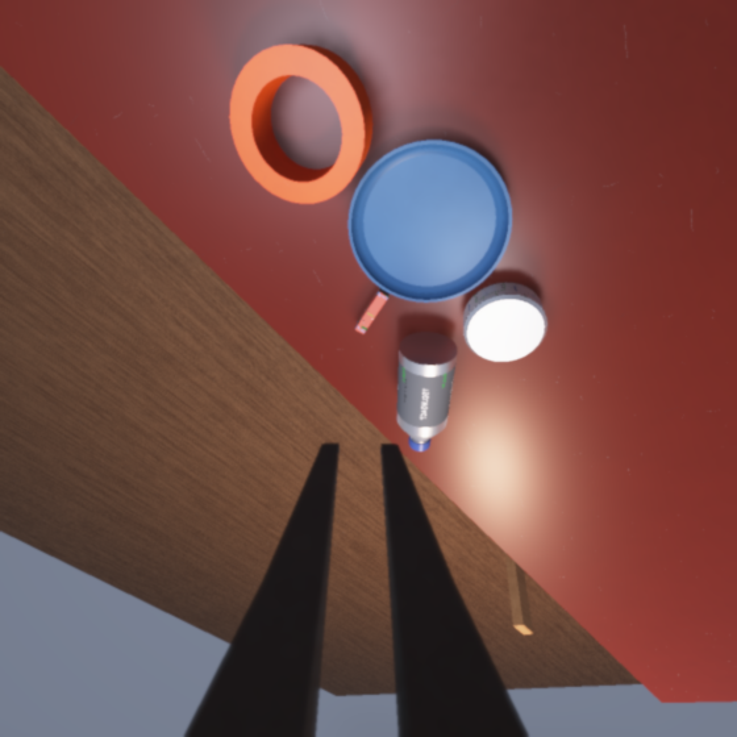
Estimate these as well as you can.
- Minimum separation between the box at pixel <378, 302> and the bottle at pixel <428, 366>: 0.04 m
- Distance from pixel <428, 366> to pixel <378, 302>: 0.09 m
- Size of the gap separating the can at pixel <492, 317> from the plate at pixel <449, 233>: 0.01 m
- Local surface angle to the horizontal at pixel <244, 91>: 0 deg
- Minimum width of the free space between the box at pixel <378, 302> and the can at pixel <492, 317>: 0.09 m
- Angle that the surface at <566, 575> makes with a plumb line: 90 deg
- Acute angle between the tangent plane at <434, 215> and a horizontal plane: 0 deg
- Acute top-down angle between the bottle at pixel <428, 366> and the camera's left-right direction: 89 deg
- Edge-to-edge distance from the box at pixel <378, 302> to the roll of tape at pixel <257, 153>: 0.11 m
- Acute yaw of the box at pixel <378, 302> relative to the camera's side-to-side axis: 61 deg
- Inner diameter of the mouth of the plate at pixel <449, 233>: 0.15 m
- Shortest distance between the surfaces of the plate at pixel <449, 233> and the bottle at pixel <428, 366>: 0.05 m
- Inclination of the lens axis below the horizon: 50 deg
